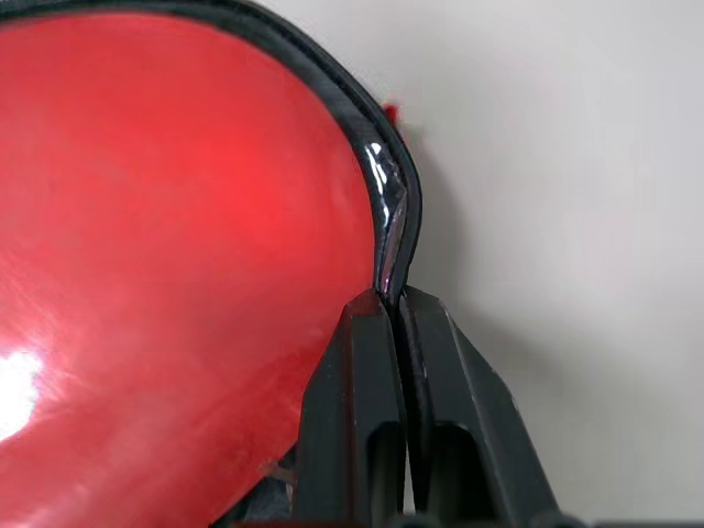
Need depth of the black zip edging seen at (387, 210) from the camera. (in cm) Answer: 10.2cm, roughly.
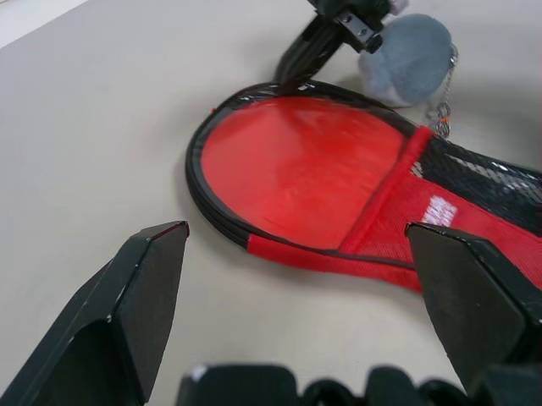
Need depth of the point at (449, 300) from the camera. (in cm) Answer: 8.1cm, roughly.
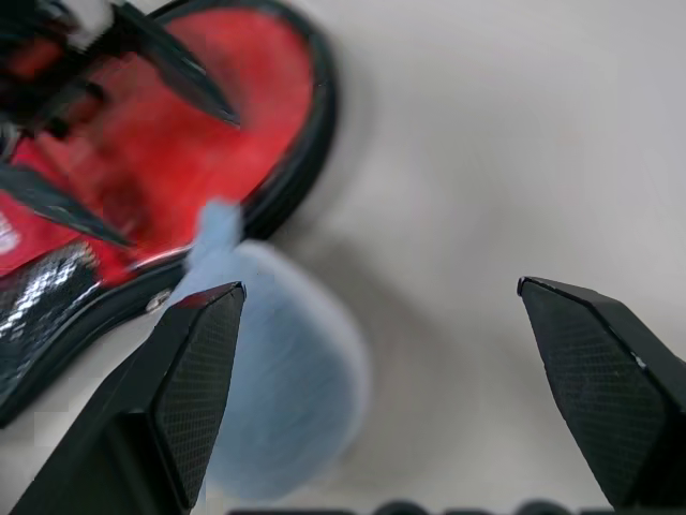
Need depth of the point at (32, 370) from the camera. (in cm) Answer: 20.5cm, roughly.
